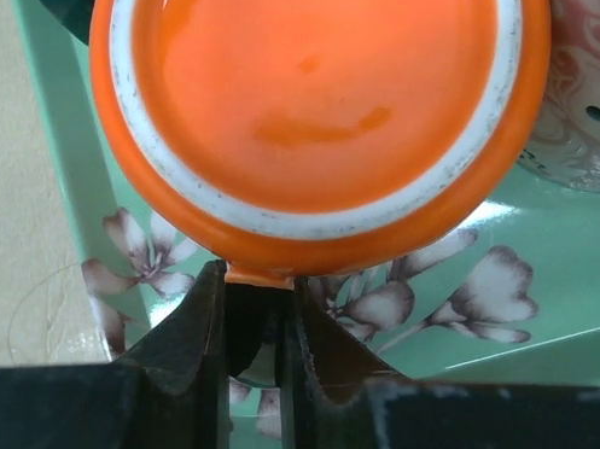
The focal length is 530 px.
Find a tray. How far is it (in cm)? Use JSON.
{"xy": [581, 286], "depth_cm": 15.7}
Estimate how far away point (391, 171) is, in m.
0.092
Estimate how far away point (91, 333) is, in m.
0.195
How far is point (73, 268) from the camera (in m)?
0.198
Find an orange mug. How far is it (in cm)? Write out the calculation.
Location: (318, 56)
Endpoints: (95, 101), (539, 101)
Span in the image = 539 − 95 = 444 px
Real span ≈ 8.0 cm
Distance = focal length × real span ÷ span in the image = 530 × 8.0 ÷ 444 = 9.5 cm
